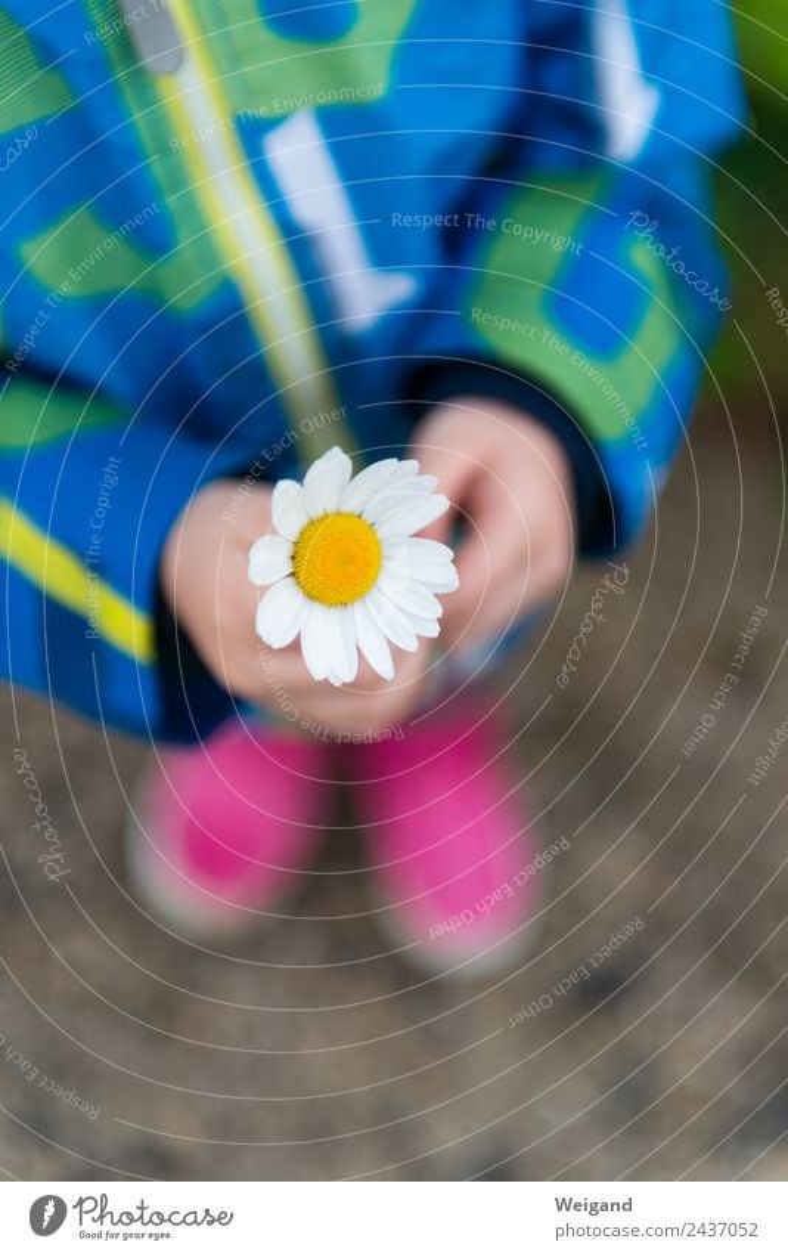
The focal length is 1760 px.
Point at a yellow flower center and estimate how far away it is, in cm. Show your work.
Pixel: (337, 559)
Edge pixels: (312, 600), (360, 519)
Size in pixels = sqrt((360 - 312)^2 + (600 - 519)^2) = 94 px
Actual size ≈ 2.1 cm
Depth = focal length * actual size / size in pixels = 1760 * 2.1 / 94 = 39.3 cm
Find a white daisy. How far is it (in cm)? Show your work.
Pixel: (353, 566)
Edge pixels: (318, 678), (385, 460)
Size in pixels = sqrt((385 - 318)^2 + (678 - 460)^2) = 228 px
Actual size ≈ 5.0 cm
Depth = focal length * actual size / size in pixels = 1760 * 5.0 / 228 = 38.6 cm
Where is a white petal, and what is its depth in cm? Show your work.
Pixel: (372, 641)
Edge pixels: (356, 601), (388, 678)
Size in pixels = sqrt((388 - 356)^2 + (678 - 601)^2) = 83 px
Actual size ≈ 1.8 cm
Depth = focal length * actual size / size in pixels = 1760 * 1.8 / 83 = 38.2 cm
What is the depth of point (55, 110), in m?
0.387
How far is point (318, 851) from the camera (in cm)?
43.6
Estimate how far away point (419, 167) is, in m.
0.407
